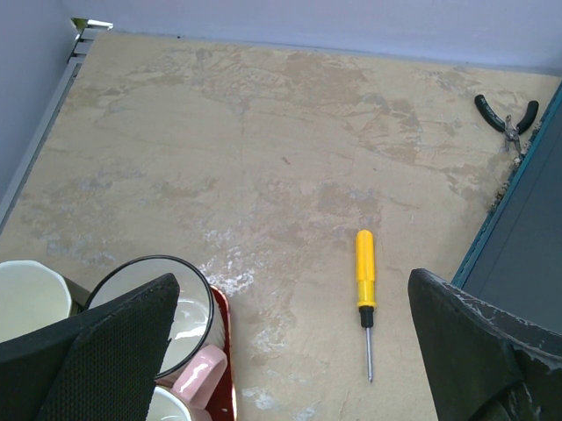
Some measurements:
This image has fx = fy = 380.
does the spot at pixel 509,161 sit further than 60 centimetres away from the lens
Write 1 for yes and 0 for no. 0
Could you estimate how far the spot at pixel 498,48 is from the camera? Approximately 51.7 centimetres
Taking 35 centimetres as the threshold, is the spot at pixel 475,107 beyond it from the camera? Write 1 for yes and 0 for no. 1
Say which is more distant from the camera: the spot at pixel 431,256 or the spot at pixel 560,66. The spot at pixel 560,66
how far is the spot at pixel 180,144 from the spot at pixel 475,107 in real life Approximately 38.2 centimetres
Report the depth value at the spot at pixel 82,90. Approximately 50.2 centimetres
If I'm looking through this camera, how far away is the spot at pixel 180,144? Approximately 46.0 centimetres
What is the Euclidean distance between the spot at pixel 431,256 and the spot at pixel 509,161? Approximately 17.2 centimetres
